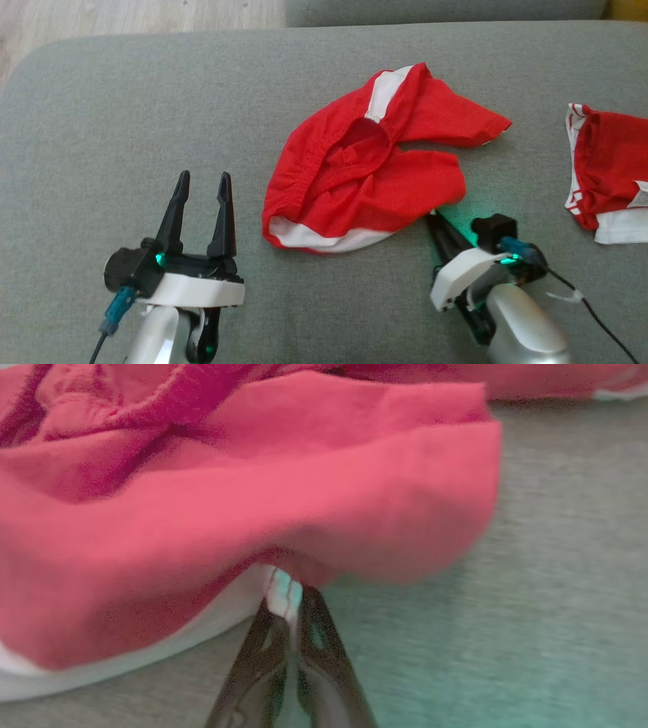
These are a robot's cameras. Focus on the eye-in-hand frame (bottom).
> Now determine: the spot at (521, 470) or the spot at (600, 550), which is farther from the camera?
The spot at (521, 470) is more distant.
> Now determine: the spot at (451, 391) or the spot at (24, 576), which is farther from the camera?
The spot at (451, 391) is more distant.
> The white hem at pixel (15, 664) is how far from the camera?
The white hem at pixel (15, 664) sits about 0.10 m away.
